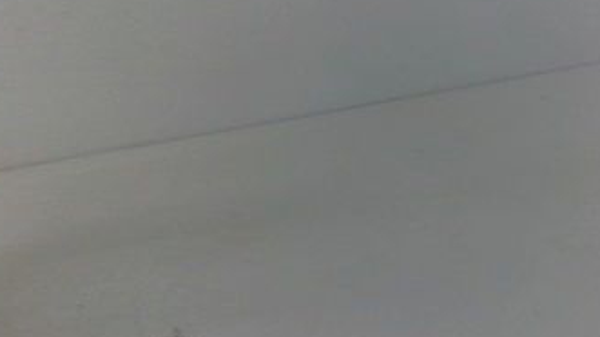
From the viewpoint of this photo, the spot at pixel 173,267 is 50.1 centimeters away.
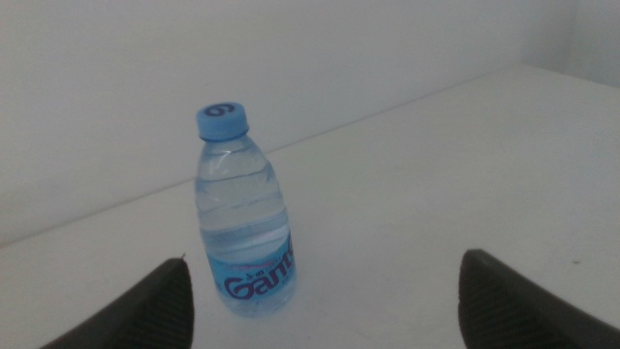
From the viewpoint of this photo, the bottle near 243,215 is 29.5 centimeters away.
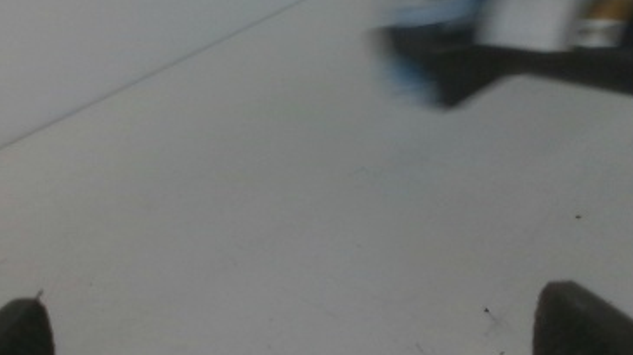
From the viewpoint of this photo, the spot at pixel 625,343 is 9.7 centimeters away.
